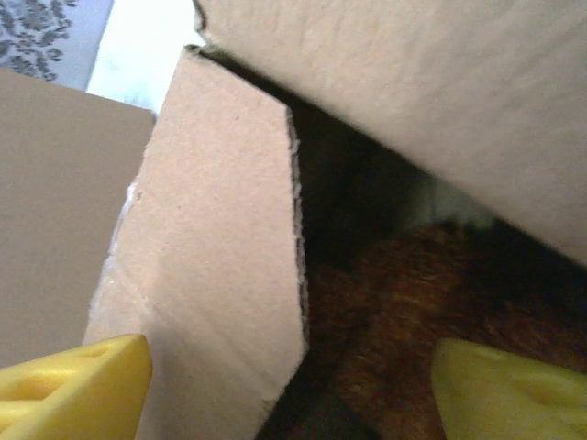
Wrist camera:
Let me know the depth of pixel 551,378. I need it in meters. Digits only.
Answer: 0.070
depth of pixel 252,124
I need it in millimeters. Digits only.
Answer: 72
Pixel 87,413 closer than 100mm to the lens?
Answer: yes
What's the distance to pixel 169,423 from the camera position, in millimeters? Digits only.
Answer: 89
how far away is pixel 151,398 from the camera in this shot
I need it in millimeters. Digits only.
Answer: 92
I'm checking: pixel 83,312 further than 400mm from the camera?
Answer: no
